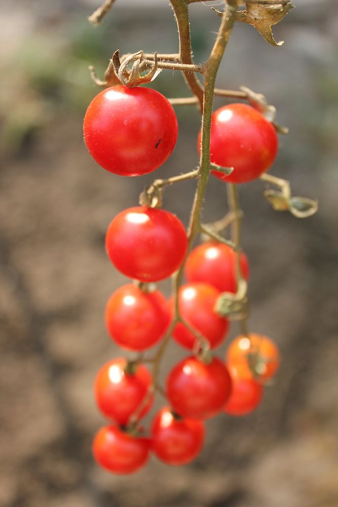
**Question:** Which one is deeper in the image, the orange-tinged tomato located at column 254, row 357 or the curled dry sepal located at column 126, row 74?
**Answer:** the orange-tinged tomato

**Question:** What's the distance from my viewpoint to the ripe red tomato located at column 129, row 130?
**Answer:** 236 mm

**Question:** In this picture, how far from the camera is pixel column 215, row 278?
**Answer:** 326 mm

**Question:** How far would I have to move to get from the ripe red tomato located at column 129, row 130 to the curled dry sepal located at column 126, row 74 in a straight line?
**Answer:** 16 mm

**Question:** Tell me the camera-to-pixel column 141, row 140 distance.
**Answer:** 236 mm

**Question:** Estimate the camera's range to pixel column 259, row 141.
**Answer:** 261 mm

